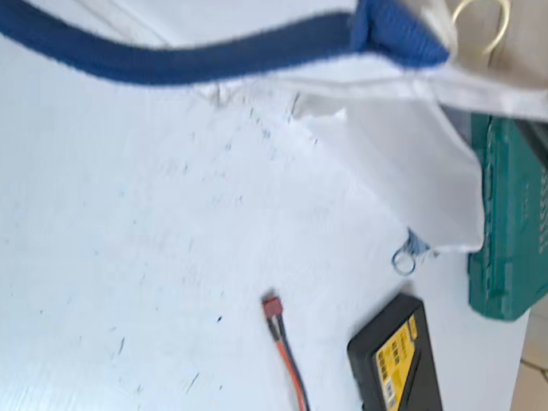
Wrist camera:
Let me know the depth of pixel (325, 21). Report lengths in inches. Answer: 6.0
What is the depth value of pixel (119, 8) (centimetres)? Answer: 32.2
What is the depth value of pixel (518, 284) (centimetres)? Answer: 57.2
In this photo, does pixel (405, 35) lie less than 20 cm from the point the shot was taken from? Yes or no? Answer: Yes
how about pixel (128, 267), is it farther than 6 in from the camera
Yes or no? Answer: Yes
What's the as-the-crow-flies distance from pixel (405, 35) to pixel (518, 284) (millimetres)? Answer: 517
